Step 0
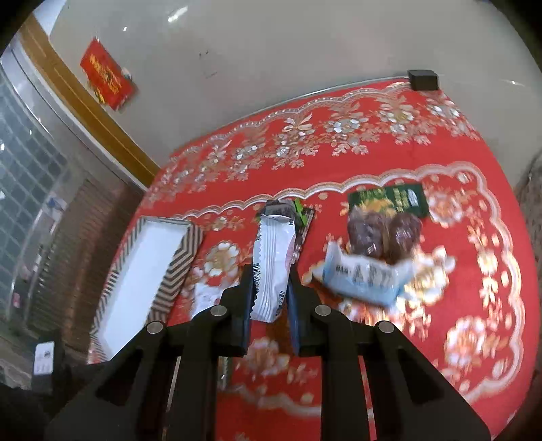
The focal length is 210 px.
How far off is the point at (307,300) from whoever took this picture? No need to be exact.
87 mm
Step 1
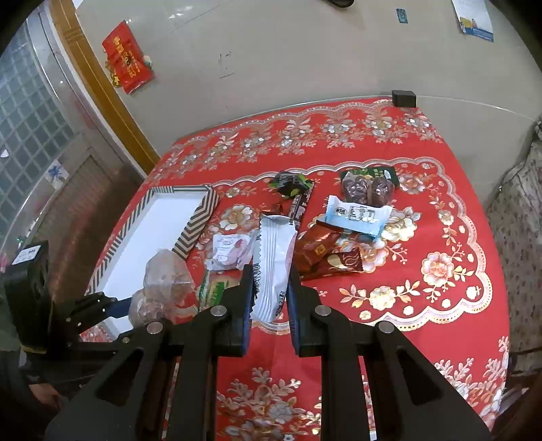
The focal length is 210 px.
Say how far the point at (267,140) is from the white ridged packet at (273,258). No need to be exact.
434 mm
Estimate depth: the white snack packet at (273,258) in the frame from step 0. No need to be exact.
100 mm
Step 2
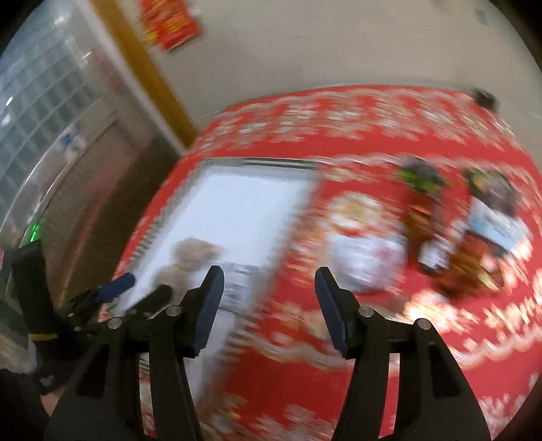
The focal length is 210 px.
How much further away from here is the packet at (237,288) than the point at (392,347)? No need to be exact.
145 mm
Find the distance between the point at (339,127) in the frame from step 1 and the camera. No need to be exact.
419 mm
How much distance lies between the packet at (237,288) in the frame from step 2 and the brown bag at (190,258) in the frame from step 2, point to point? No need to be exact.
79 mm
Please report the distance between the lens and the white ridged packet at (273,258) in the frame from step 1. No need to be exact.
99 mm
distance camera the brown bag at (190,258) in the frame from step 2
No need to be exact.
244 mm
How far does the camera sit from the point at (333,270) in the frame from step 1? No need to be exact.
230 mm
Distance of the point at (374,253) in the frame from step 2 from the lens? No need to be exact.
179 mm
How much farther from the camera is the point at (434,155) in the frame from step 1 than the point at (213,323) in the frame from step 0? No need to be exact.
213 mm
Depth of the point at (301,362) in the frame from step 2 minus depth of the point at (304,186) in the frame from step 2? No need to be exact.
-115 mm
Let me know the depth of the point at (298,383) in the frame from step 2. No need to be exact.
152 mm
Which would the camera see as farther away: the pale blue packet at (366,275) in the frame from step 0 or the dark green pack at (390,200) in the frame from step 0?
The dark green pack
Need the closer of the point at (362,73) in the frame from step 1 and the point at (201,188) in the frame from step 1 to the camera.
The point at (201,188) in the frame from step 1
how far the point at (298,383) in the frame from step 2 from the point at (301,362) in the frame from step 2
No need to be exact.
22 mm
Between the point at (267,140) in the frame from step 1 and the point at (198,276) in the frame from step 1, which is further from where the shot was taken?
The point at (267,140) in the frame from step 1
